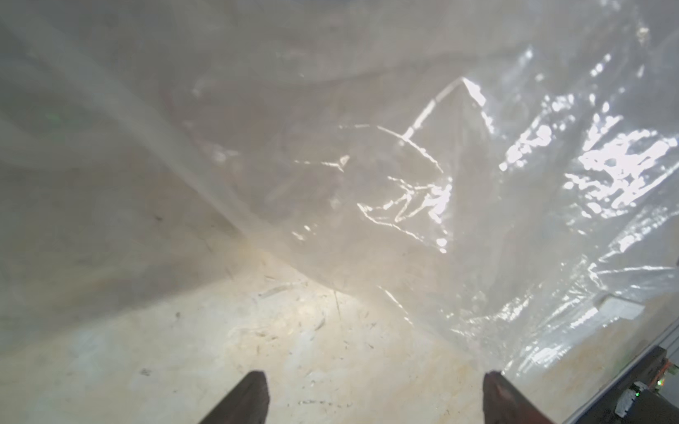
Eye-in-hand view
How far away does pixel (x=125, y=133) sit from the point where this was shot, in mm? Tell me briefly.
Answer:
That's 98 mm.
Between pixel (x=125, y=133) and pixel (x=436, y=396), how far is it, in mm? Tell me briefly.
Answer:
230 mm
How far does pixel (x=436, y=396) lie from the point of view of this shot, in mm? Tell me briefly.
Answer:
Maybe 197 mm.
Would you say pixel (x=217, y=267) is behind pixel (x=137, y=9), depth-wise, from the camera's view?
Answer:
Yep
